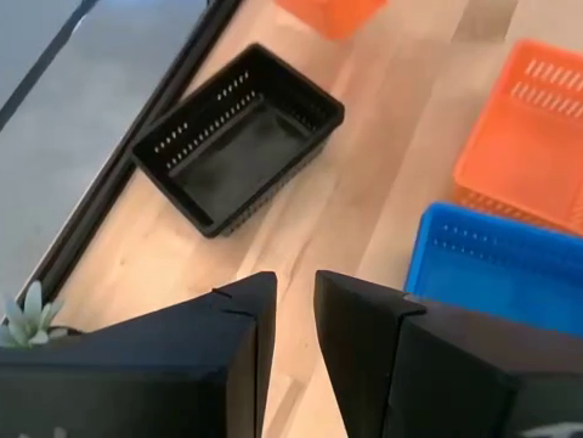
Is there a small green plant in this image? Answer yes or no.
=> yes
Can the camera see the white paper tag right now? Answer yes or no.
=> no
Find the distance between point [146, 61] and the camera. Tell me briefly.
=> 165 cm from the camera.
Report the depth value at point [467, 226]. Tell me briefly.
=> About 30 cm.
